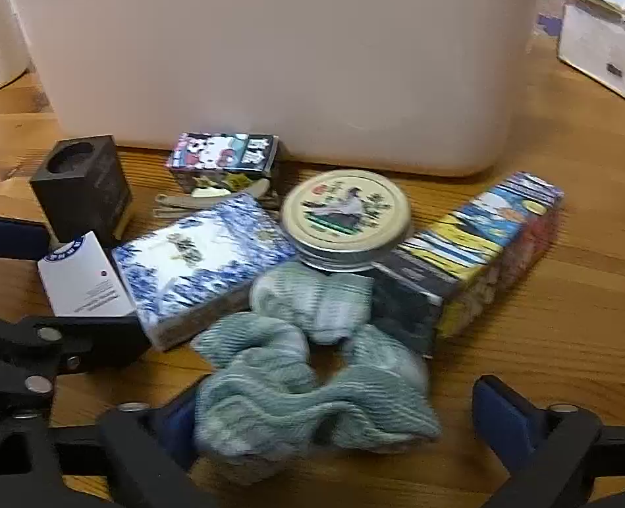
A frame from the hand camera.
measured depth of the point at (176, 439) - 10.1 centimetres.
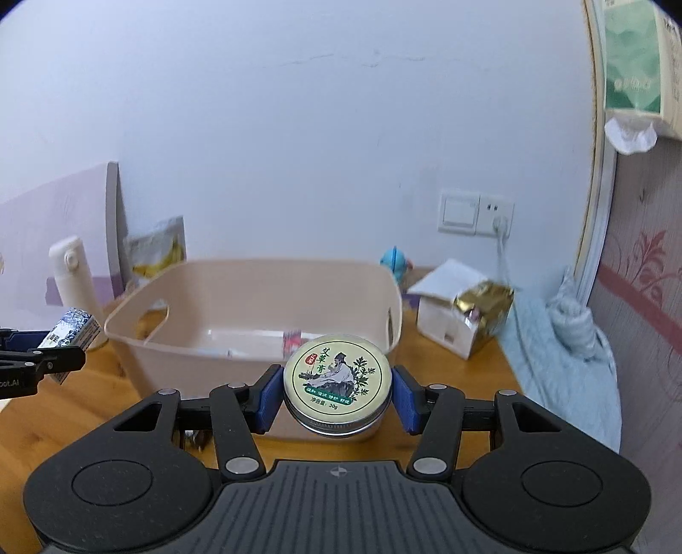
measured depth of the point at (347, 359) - 13.3 centimetres.
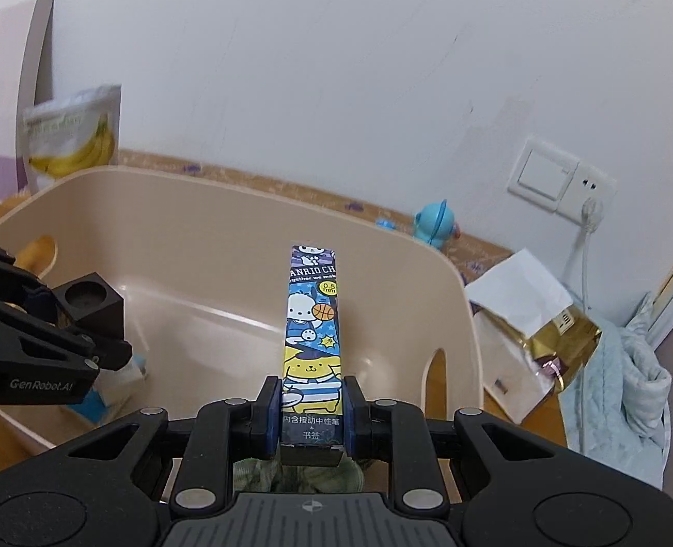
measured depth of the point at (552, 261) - 56.1 centimetres.
